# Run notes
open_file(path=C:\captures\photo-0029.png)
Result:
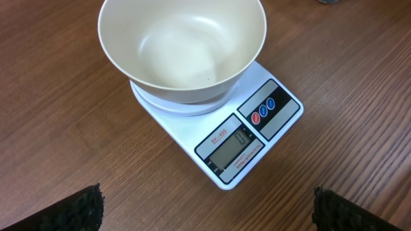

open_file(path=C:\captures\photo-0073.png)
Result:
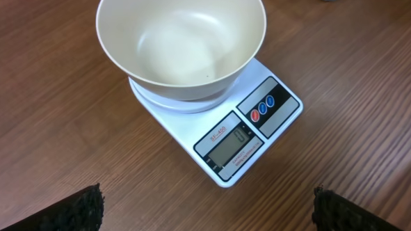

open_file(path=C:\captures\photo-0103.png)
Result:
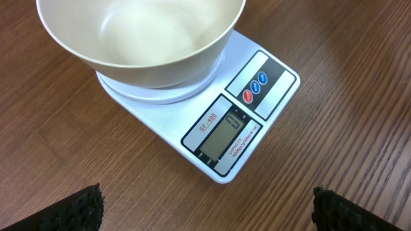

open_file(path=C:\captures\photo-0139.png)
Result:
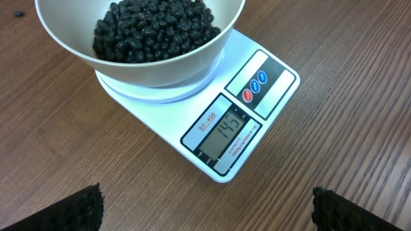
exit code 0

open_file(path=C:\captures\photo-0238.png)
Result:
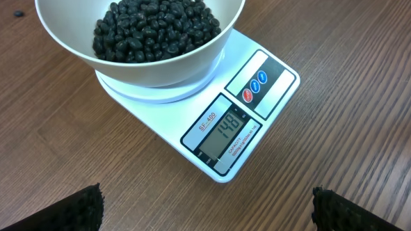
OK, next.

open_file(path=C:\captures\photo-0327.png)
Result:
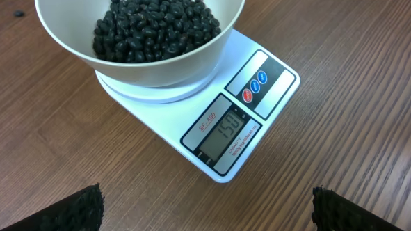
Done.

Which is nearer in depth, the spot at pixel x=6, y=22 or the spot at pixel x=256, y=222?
spot at pixel x=256, y=222

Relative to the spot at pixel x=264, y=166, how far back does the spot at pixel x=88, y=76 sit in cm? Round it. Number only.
4

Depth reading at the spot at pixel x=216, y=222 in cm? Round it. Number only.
21

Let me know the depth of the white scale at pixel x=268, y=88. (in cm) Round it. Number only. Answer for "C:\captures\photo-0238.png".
25

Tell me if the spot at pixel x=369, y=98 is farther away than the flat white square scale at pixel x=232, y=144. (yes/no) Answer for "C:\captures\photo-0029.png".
yes

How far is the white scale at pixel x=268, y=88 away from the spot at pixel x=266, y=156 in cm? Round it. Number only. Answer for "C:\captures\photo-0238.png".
7

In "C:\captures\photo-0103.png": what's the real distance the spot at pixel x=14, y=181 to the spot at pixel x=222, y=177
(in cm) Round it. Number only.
21

